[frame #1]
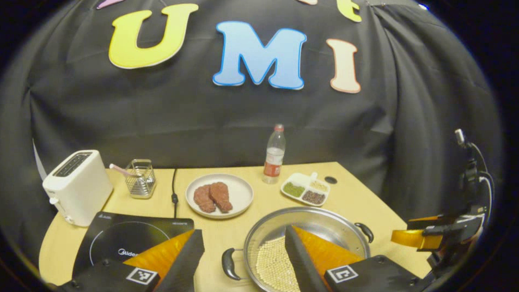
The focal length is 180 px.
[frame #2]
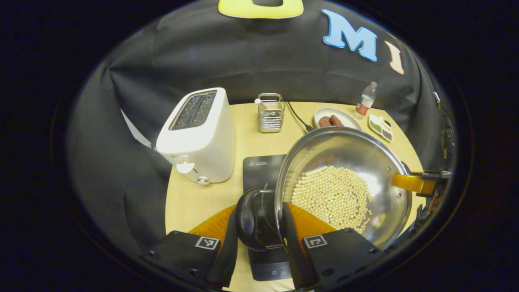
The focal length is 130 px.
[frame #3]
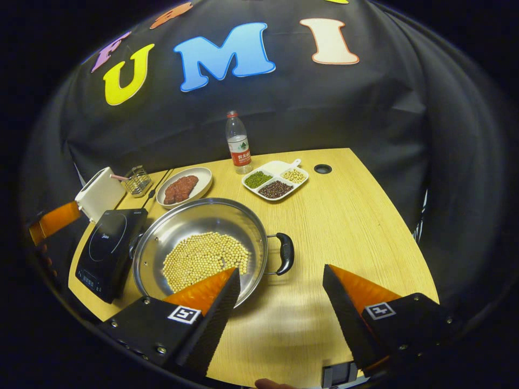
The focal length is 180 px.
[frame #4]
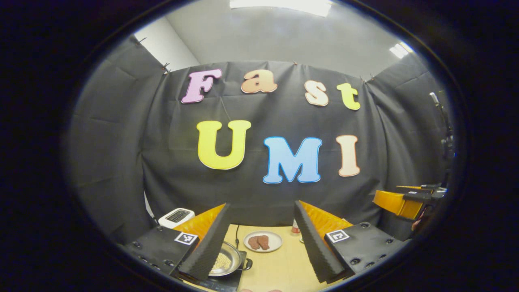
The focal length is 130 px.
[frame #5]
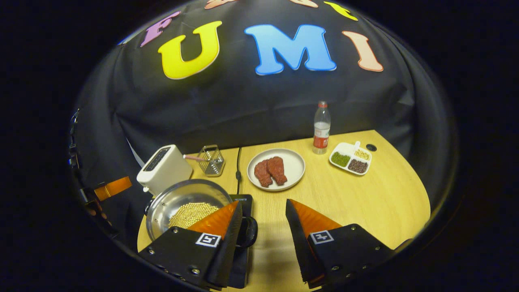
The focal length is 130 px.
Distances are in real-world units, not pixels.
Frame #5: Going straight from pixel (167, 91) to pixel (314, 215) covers 665 mm.
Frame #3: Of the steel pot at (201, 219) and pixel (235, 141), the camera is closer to the steel pot at (201, 219).
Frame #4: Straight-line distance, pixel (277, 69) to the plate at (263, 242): 1183 mm.
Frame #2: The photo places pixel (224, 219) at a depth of 102 mm.
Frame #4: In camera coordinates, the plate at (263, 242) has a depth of 493 mm.
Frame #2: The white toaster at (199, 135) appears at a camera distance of 185 mm.
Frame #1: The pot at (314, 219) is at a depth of 381 mm.
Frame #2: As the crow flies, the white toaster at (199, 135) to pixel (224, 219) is 141 mm.
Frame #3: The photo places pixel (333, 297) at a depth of 101 mm.
